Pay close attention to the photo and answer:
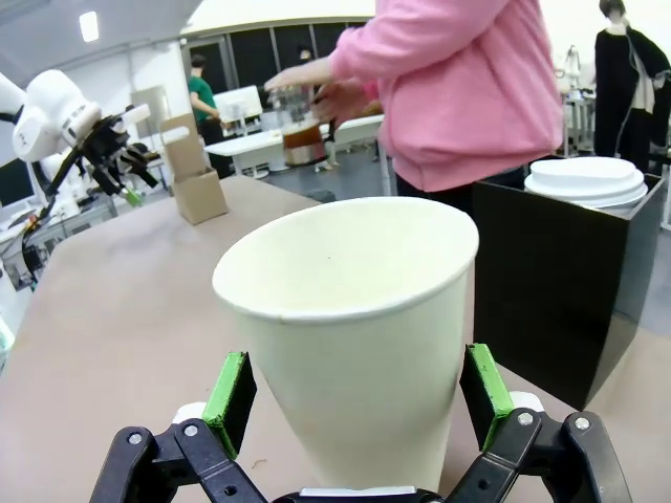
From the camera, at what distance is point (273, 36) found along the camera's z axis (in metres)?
5.658

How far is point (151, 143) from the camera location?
555.9 cm

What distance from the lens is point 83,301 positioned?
51.2 centimetres

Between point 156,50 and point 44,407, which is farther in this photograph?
point 156,50

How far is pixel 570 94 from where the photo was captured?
375.3 centimetres

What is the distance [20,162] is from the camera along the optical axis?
2147mm

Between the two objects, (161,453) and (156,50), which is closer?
(161,453)

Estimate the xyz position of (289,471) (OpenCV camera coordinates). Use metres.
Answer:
(-0.030, 0.137, 0.221)

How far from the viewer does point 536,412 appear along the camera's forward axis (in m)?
0.090

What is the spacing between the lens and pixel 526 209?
0.676 ft

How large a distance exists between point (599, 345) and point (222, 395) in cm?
20.7

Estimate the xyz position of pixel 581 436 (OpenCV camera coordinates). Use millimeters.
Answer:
(63, 45, 76)

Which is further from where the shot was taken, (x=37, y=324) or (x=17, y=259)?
(x=17, y=259)

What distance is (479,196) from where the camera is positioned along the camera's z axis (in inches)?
9.28

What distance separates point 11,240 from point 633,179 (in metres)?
2.618

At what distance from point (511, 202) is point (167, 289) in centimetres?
44.8

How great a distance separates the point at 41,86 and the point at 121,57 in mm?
5938
